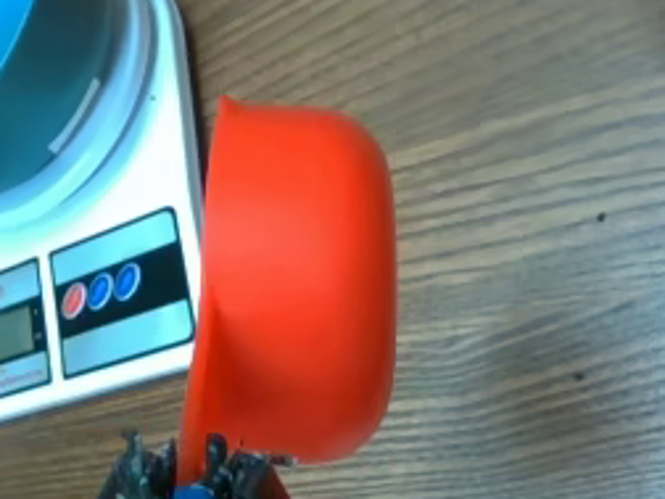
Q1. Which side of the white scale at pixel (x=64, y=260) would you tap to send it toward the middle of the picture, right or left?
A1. left

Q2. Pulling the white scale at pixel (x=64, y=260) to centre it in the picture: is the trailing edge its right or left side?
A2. left

